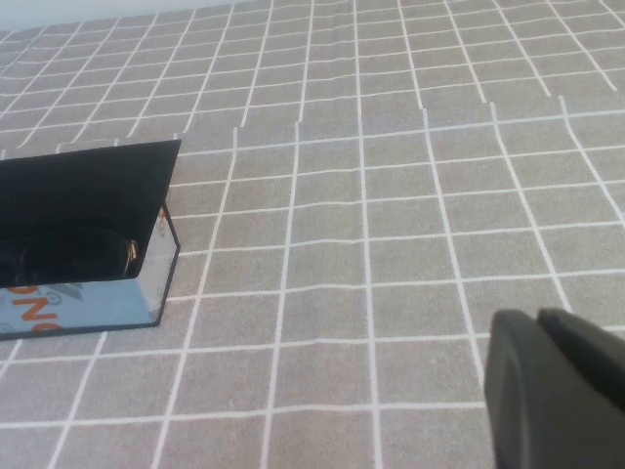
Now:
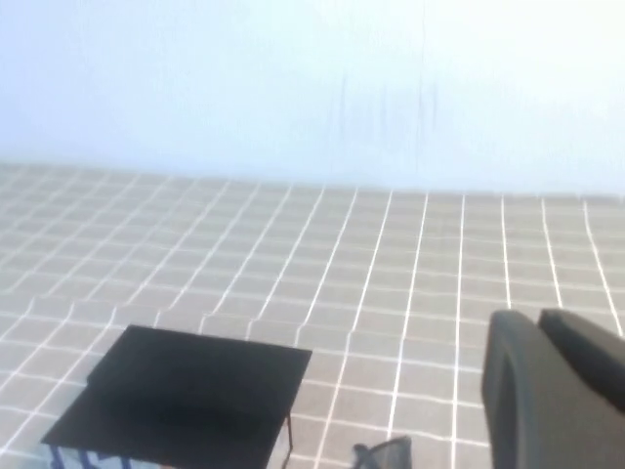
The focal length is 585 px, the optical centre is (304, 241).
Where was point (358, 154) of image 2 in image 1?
out of view
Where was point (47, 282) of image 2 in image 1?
out of view
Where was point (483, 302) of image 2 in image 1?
[385, 76]
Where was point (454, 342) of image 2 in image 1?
[356, 116]
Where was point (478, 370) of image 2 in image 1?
[385, 136]
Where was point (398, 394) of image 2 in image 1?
[299, 174]
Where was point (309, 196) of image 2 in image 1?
[179, 18]
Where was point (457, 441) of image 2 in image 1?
[368, 202]
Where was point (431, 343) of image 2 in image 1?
[331, 122]
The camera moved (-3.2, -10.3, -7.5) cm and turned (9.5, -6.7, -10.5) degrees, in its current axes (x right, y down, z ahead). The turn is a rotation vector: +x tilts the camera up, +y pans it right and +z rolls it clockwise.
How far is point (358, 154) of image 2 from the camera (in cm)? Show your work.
Same point in image 1: out of view, so can't triangulate
Depth by eye ≈ 85.4 cm
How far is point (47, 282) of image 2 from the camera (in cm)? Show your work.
Same point in image 1: out of view, so can't triangulate
Depth by eye ≈ 69.6 cm
